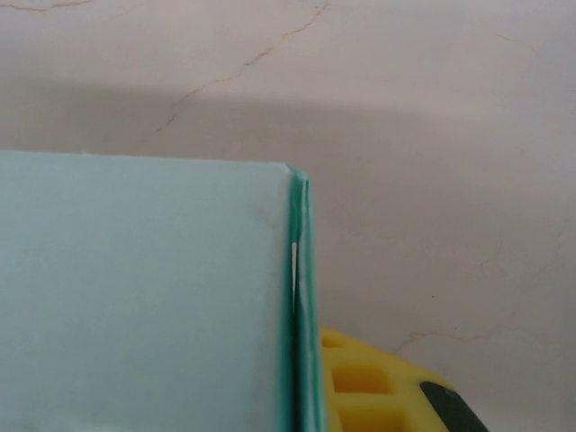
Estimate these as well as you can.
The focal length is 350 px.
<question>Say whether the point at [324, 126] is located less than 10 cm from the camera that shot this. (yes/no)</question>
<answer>no</answer>
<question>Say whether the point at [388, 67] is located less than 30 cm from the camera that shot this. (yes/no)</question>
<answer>yes</answer>
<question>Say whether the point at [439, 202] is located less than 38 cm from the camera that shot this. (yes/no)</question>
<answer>yes</answer>
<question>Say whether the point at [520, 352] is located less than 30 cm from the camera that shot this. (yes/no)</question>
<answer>yes</answer>
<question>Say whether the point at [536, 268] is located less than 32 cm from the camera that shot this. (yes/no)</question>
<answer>yes</answer>
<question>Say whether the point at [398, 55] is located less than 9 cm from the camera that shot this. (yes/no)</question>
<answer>no</answer>
